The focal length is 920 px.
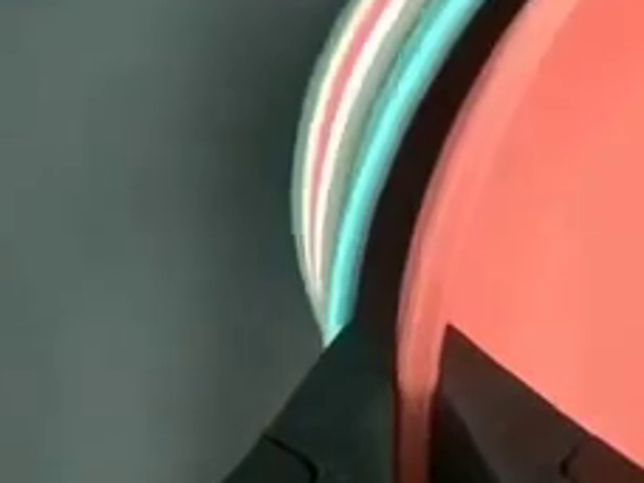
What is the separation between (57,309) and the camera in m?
0.271

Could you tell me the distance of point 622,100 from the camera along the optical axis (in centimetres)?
11.6

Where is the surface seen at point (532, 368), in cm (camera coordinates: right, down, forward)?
(2.8, 1.7, 12.1)

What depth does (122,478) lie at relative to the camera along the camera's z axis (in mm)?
282

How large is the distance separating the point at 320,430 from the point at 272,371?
205mm

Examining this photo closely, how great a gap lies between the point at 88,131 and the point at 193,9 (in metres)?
0.046

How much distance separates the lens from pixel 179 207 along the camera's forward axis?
268 millimetres

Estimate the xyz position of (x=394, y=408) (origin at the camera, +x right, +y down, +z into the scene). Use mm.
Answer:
(7, 15, 86)

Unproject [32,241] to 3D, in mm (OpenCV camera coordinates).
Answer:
(-85, 0, 266)

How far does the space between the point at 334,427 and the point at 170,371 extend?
20.7 centimetres

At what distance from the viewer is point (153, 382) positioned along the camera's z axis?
277 mm

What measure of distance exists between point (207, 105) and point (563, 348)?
0.537ft

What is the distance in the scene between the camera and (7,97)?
258mm

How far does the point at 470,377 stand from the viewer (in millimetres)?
89

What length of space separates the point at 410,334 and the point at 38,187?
19.4cm

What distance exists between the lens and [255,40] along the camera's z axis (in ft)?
0.855

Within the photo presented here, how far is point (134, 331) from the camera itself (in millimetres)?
274
